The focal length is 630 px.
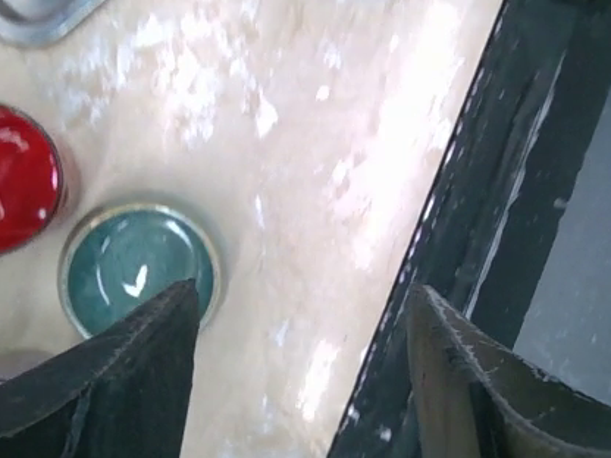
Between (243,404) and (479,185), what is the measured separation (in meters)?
0.248

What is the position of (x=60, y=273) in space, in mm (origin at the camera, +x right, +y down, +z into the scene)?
(-149, 27, 394)

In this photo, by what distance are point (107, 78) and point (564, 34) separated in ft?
1.186

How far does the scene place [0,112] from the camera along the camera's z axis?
36.6 centimetres

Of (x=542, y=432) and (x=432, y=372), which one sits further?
(x=432, y=372)

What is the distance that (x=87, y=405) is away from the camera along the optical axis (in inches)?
3.26

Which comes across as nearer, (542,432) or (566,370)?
(542,432)

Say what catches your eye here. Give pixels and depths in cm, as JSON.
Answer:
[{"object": "teal mug", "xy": [140, 262], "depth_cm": 44.9}]

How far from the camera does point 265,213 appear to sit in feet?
1.550

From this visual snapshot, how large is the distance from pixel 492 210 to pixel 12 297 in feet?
1.184

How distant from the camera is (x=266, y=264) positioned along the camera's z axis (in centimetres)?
47.5

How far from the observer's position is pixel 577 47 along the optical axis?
50.2 cm

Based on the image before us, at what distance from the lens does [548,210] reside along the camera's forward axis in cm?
50.5

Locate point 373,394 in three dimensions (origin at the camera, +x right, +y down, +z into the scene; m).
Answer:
(0.053, 0.127, 0.492)

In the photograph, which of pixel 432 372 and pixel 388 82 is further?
pixel 388 82

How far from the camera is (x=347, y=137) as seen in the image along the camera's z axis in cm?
48.0

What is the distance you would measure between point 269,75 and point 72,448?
0.415 meters

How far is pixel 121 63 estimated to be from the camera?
449 mm
